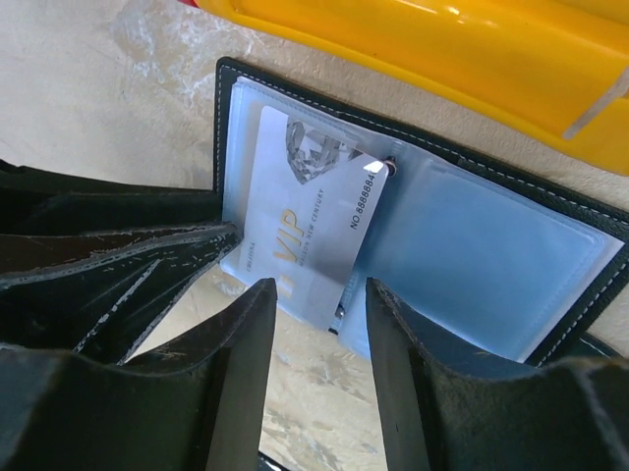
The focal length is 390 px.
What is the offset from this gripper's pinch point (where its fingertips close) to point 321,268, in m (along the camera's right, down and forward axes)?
(0.001, -0.007, 0.010)

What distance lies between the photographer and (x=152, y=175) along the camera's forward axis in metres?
0.210

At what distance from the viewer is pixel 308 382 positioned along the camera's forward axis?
216 millimetres

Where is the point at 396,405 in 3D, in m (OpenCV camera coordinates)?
(0.017, 0.038, 0.089)

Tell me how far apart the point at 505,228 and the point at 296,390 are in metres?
0.157

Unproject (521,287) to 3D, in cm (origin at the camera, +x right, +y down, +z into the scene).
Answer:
(6.4, 1.5, 12.3)

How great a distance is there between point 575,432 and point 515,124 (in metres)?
0.070

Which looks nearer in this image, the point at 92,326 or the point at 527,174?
the point at 527,174

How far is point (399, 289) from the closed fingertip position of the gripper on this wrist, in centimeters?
3.1

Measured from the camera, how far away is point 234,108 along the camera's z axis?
5.94 inches

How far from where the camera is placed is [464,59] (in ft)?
0.255

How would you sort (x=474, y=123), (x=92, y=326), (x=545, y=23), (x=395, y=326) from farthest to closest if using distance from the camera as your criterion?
1. (x=92, y=326)
2. (x=474, y=123)
3. (x=395, y=326)
4. (x=545, y=23)

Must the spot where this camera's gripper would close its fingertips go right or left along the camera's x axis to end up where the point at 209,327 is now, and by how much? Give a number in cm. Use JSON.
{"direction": "left", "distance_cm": 2.6}

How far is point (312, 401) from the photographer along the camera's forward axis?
22.2 centimetres

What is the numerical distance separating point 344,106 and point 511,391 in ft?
0.362

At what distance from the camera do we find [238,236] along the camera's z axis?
0.171 metres

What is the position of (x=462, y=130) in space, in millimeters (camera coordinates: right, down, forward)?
(44, -35, 121)

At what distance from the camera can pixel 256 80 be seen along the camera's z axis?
0.144m

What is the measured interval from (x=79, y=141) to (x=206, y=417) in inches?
9.13

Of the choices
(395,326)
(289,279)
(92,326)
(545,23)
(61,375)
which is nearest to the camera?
(61,375)

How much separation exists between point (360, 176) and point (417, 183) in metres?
0.019

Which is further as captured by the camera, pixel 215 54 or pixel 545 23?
pixel 215 54

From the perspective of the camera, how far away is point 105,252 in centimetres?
12.8

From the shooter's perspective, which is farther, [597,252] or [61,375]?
[597,252]

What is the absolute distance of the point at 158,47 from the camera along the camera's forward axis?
17.0cm

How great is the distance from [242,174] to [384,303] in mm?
85

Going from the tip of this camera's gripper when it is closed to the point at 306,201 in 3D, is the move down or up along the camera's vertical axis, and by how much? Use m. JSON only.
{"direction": "up", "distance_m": 0.033}
